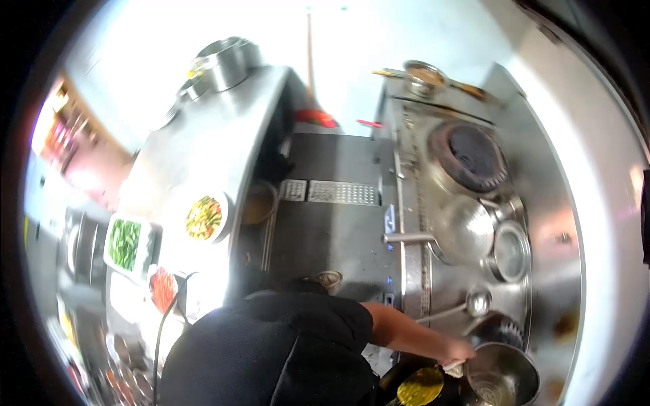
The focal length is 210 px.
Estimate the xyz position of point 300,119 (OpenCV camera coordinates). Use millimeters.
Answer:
(-313, -749, 1464)

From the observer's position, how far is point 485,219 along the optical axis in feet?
2.453

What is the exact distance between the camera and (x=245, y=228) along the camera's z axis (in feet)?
3.745

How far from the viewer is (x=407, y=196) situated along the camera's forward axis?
0.827 metres

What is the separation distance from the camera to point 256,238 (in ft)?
3.879

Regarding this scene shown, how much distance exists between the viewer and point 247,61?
3.286ft

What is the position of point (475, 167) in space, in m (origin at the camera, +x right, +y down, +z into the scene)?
(0.756, -0.274, 0.975)

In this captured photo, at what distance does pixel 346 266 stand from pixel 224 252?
0.955 metres

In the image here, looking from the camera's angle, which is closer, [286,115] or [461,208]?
[461,208]

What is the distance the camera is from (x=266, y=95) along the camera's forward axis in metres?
1.209

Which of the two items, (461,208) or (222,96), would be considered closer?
(461,208)

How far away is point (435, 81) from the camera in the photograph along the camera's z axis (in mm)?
1016

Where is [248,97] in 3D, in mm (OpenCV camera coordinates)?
(-644, -826, 1175)

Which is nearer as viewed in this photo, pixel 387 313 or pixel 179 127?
pixel 387 313

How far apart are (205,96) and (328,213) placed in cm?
129.9

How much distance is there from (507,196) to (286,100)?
1578 mm

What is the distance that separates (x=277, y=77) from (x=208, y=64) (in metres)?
0.511

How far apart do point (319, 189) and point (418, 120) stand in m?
0.961

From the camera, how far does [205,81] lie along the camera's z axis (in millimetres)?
913

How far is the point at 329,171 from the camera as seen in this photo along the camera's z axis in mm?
1698

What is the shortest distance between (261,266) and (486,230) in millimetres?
1252

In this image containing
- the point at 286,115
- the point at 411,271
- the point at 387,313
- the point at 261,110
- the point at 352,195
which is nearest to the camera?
the point at 387,313

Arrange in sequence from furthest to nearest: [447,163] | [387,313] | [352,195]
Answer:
[352,195] → [447,163] → [387,313]
